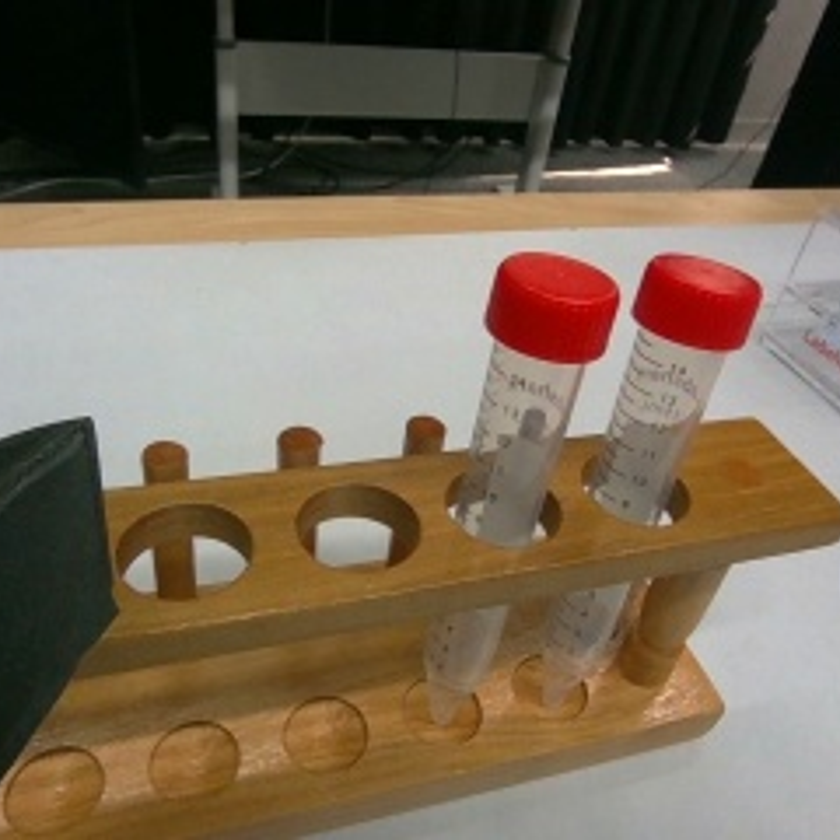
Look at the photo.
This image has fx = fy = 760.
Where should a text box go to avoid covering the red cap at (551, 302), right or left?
left
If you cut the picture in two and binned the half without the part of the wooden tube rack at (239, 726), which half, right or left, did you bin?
right
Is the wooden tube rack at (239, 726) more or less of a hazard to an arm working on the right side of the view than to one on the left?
less
